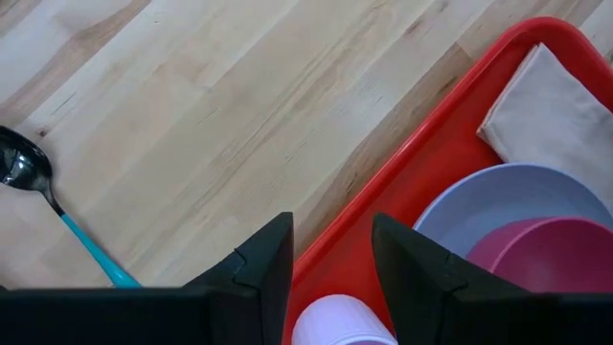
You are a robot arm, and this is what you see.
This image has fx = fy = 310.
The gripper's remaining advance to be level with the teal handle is 128 mm.
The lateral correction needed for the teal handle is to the left.
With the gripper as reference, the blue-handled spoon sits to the left.
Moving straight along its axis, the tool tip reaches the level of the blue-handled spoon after 137 mm.
